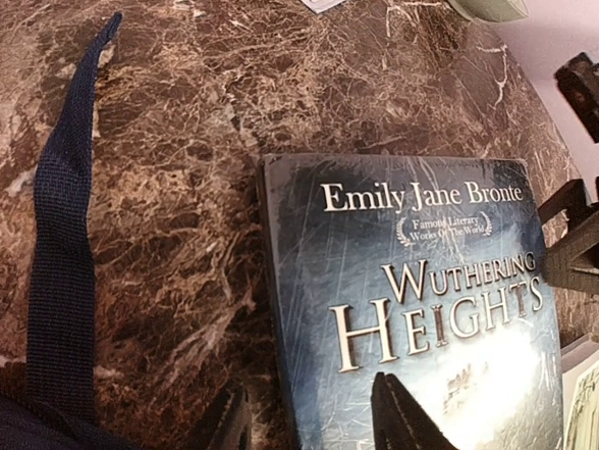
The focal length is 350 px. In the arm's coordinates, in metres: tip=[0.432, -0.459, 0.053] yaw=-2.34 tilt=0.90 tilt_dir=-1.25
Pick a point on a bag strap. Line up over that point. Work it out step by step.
Bag strap: pixel (64, 205)
Spot straight below the gripper: (287, 384)
Offset right in the picture ≈ -0.079 m
Offset up in the picture ≈ 0.056 m
Picture right, in the arm's axes = (cos(yaw), sin(yaw)) = (cos(-2.34), sin(-2.34)) = (-0.696, -0.718)
Picture up, in the arm's axes = (-sin(yaw), cos(yaw)) = (0.718, -0.696)
Move = offset right · picture right + offset up · picture up = -0.079 · (-0.696, -0.718) + 0.056 · (0.718, -0.696) = (0.095, 0.018) m
Goal = tip + move = (0.432, -0.459) + (0.095, 0.018) = (0.527, -0.441) m
Distance to move = √(0.095² + 0.018²) = 0.097 m
Lined up before the move (within 0.02 m)? 0.097 ≥ 0.02, so no
